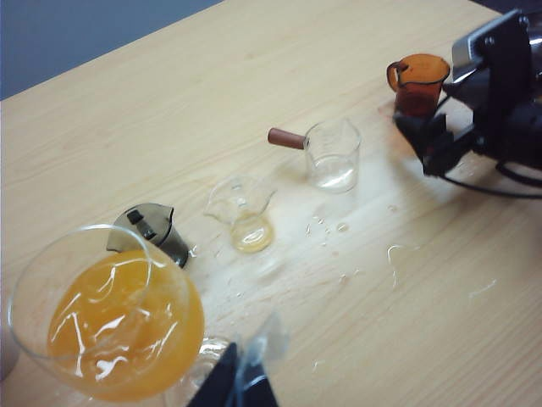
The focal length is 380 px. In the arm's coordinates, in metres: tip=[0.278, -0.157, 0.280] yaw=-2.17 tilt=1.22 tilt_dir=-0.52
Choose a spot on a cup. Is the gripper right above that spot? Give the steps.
Cup: pixel (417, 76)
Where the gripper would land: below the image
Offset right in the image ≈ 0.134 m
Offset up in the image ≈ 0.378 m
Image right, in the arm's axes = (cos(yaw), sin(yaw)) = (cos(-2.17), sin(-2.17)) = (-0.564, -0.826)
Image up, in the arm's axes = (-sin(yaw), cos(yaw)) = (0.826, -0.564)
Move = offset right × image right + offset up × image up = 0.134 × (-0.564, -0.826) + 0.378 × (0.826, -0.564) = (0.237, -0.324) m
Target = tip + move = (0.278, -0.157) + (0.237, -0.324) = (0.515, -0.481) m
Length of the move = √(0.237² + (-0.324)²) = 0.401 m
Lined up (within 0.02 m)? 0.401 ≥ 0.02, so no
